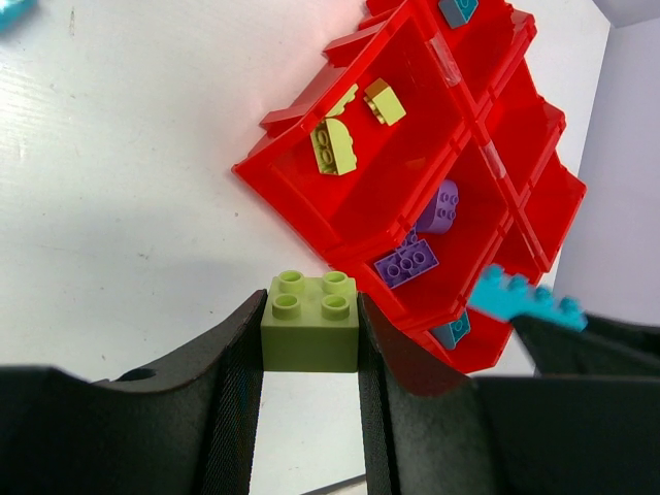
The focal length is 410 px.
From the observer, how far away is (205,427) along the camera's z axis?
70 millimetres

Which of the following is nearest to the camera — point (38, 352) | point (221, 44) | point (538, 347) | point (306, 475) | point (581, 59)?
point (538, 347)

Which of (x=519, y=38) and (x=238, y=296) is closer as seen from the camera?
(x=238, y=296)

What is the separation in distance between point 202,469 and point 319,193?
31.0 cm

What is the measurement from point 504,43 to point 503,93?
122 millimetres

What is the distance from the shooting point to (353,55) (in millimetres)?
317

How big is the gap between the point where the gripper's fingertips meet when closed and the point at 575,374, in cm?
17.1

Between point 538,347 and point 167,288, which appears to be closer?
point 538,347

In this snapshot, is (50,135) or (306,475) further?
(306,475)

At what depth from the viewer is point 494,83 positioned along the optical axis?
363 millimetres

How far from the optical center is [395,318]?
410mm

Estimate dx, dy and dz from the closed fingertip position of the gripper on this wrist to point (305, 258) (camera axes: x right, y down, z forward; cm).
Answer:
(-1.5, -1.0, 22.4)

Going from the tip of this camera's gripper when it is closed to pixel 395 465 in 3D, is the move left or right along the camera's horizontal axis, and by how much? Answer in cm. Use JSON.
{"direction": "right", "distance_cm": 1.7}

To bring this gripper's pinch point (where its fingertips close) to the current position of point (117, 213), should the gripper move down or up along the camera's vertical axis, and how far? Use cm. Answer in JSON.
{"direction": "up", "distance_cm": 4.2}

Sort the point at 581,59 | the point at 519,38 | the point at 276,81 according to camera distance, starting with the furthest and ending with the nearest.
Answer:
the point at 581,59, the point at 519,38, the point at 276,81

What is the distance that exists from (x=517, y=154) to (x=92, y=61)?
0.418m

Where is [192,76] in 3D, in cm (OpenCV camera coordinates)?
(-9.8, -12.5, 28.9)

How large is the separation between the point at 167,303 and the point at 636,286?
686mm

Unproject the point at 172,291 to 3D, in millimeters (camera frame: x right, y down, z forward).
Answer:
(-119, 31, 306)

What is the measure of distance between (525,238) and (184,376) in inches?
17.98

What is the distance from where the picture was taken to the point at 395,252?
0.420 metres

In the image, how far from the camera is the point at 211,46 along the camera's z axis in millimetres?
293

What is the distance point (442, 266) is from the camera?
424 mm

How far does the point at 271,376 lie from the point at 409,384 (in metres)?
0.327

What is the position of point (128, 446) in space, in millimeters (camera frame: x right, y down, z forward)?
(-25, 24, 50)

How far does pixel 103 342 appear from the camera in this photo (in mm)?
283

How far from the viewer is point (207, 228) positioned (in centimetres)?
31.4
